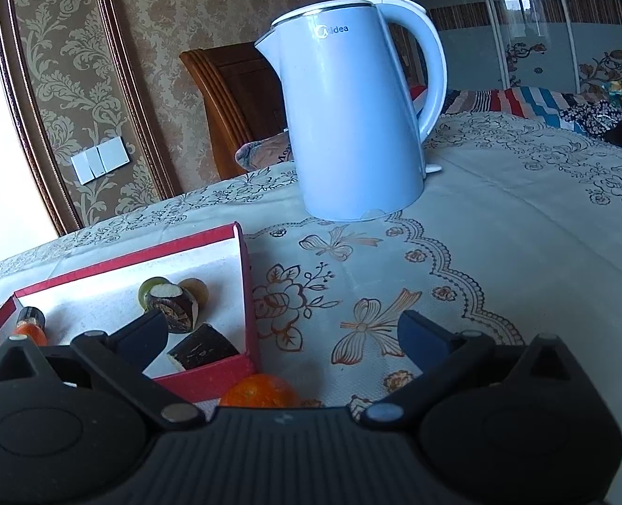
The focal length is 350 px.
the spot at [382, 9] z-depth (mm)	306
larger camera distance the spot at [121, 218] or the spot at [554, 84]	spot at [554, 84]
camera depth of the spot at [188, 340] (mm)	205
